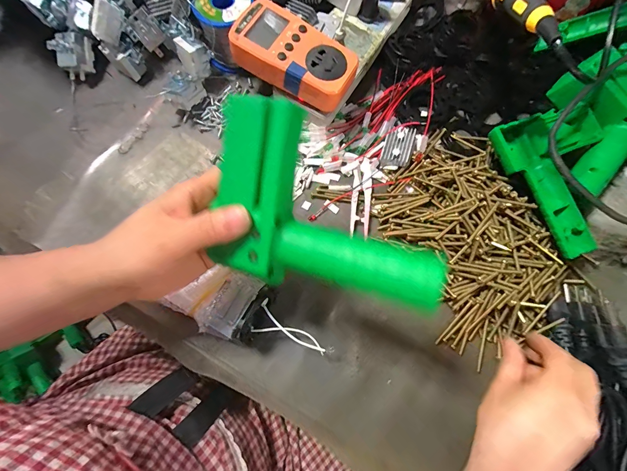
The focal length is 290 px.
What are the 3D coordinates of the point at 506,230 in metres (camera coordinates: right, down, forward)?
(0.200, -0.006, 0.300)

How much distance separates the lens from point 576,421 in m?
0.202

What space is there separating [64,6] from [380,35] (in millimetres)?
347

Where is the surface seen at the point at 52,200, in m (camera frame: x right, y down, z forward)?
(-0.277, -0.037, 0.308)

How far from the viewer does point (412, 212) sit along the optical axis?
315 millimetres

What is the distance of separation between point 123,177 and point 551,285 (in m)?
0.467

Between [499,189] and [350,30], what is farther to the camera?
[350,30]

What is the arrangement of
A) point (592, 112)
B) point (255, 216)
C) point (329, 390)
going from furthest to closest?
1. point (592, 112)
2. point (329, 390)
3. point (255, 216)

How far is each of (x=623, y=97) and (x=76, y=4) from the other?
58.1cm

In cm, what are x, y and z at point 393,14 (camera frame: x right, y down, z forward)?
(10.0, -27.3, 35.9)

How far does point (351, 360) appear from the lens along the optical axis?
0.943 ft

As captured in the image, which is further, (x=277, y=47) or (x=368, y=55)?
(x=368, y=55)

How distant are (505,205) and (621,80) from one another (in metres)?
0.176

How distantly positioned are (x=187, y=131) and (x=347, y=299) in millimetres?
267

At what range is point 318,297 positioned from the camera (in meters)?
0.298

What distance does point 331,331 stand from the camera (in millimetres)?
292

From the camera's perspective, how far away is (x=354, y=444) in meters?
0.272

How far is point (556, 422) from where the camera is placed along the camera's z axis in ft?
0.673

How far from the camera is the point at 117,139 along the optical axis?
1.061 ft

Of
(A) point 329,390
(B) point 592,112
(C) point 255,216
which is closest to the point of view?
(C) point 255,216

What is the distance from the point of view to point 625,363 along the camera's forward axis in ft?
0.809

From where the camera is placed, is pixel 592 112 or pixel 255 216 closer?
pixel 255 216

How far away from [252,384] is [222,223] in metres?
0.189
